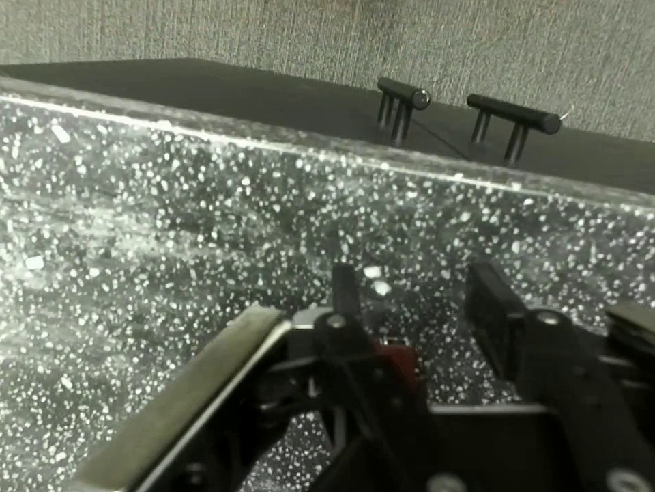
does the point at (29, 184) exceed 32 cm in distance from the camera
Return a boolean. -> False
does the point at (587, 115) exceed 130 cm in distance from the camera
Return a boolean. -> False
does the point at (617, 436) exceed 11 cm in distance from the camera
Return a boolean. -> False
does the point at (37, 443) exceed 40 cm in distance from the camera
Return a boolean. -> False
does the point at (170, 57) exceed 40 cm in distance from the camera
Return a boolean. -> True
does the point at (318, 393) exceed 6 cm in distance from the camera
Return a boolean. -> True
